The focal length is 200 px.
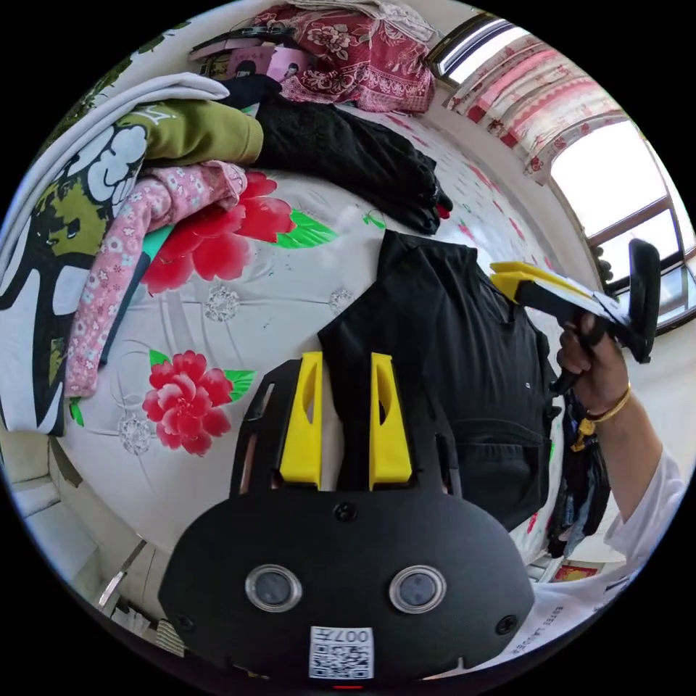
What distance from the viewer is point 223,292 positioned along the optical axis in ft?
0.542

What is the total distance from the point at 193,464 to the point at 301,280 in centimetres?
19.9

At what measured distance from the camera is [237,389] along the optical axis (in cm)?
15.5

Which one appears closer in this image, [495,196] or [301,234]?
[301,234]

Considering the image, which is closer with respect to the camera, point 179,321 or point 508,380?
point 179,321

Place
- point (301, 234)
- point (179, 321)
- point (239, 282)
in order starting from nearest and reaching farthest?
point (179, 321)
point (239, 282)
point (301, 234)

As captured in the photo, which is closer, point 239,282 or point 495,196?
point 239,282

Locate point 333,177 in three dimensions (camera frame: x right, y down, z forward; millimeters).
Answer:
(-26, -269, 242)

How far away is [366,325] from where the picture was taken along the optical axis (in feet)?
0.708

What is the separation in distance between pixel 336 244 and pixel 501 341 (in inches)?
13.40

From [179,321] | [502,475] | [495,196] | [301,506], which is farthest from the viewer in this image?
[495,196]

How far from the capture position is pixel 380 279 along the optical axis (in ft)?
0.773

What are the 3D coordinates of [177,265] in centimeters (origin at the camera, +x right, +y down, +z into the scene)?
(-17.4, -8.9, 14.9)

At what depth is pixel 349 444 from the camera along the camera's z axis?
18.3 centimetres

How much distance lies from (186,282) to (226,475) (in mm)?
179

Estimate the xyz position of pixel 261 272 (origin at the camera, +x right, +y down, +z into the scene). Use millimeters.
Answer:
(-89, -81, 183)

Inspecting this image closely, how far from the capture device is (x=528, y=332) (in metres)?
0.405

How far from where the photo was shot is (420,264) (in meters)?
0.256

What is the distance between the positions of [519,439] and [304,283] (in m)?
0.457

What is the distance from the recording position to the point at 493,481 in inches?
9.66

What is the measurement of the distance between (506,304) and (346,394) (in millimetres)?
431

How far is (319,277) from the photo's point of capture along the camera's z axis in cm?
20.8

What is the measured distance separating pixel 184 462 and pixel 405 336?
0.251m
